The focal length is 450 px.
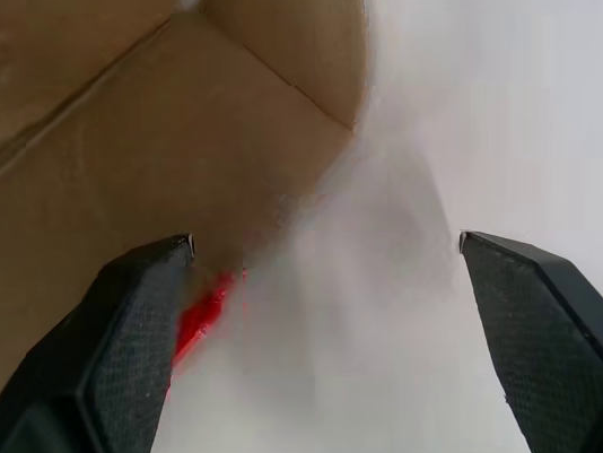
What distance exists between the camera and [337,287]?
4.44 inches

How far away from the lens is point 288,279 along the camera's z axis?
0.11 meters

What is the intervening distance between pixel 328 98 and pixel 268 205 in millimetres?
32

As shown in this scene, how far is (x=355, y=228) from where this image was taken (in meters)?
0.12

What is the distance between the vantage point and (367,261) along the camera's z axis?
0.11m

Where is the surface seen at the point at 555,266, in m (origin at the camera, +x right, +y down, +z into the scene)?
(0.042, 0.007, 0.073)

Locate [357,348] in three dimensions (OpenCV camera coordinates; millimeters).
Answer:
(14, 30, 109)

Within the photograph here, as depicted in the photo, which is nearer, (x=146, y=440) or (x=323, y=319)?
(x=146, y=440)

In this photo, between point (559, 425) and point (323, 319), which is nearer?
point (559, 425)

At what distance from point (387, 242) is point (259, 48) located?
0.202 feet

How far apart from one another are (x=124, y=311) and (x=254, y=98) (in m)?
0.07

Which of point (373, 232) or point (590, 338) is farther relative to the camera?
point (373, 232)

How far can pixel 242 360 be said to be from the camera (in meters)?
0.11

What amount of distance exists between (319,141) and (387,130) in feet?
0.06

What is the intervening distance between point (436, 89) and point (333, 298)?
6.4cm

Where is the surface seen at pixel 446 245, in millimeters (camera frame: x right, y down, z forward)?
(37, 5, 114)

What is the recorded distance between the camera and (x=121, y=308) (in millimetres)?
65

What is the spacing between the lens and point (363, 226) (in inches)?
4.55

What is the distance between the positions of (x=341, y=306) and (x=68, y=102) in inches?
3.76

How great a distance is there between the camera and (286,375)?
0.11 metres

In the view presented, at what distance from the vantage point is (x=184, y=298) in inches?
4.00
